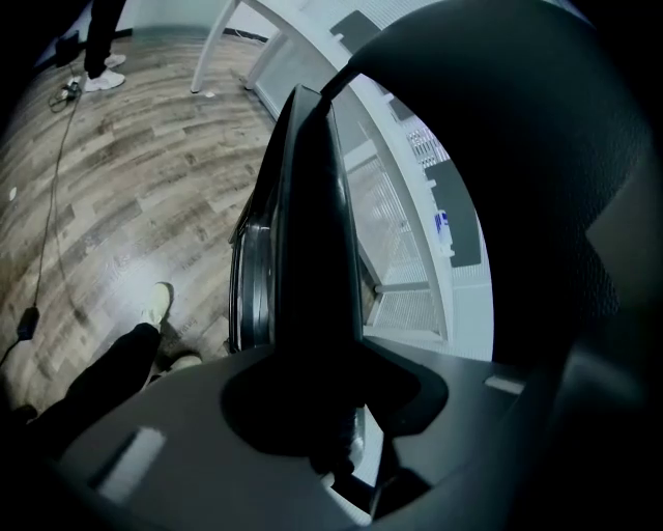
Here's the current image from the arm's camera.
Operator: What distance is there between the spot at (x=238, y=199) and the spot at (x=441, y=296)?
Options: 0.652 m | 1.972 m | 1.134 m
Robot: 1.134 m
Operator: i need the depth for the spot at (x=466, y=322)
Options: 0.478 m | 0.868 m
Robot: 0.868 m
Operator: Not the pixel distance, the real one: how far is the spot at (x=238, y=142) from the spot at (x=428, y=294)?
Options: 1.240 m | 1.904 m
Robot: 1.904 m
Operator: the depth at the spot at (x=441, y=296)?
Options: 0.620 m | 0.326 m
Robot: 0.620 m
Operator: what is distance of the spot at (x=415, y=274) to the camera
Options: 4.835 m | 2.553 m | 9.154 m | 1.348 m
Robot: 1.348 m
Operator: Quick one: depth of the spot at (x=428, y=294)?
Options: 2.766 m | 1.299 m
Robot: 1.299 m
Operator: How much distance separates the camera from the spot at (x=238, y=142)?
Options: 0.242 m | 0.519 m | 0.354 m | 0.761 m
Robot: 0.761 m
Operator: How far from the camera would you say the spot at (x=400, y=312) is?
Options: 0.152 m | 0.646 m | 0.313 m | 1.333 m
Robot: 1.333 m
